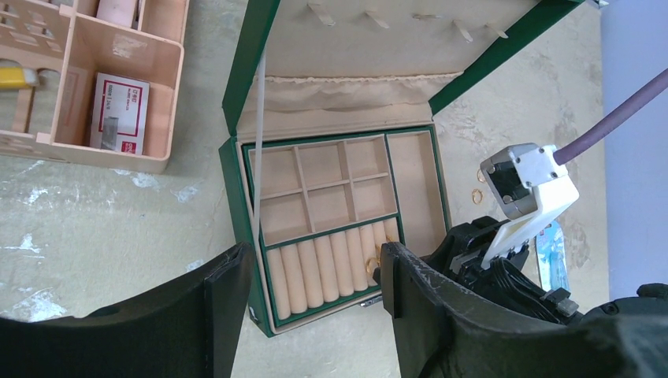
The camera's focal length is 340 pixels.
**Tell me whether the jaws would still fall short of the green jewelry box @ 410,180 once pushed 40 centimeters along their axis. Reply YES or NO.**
NO

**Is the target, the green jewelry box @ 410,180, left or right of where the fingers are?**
right

